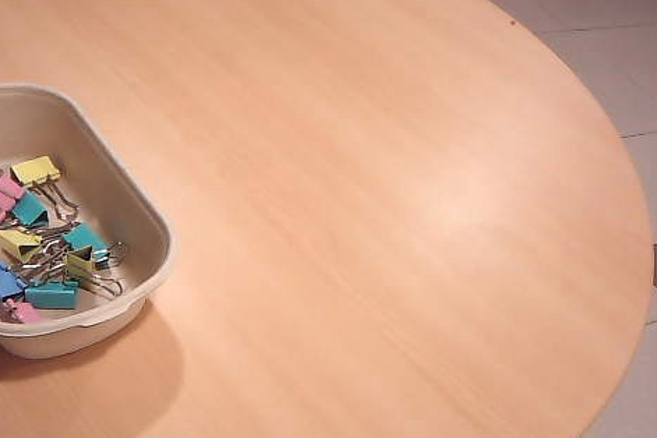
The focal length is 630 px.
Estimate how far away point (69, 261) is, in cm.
35.1
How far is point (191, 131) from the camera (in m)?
0.475
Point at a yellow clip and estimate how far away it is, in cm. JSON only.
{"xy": [39, 169], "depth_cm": 39.8}
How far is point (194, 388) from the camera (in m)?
0.330
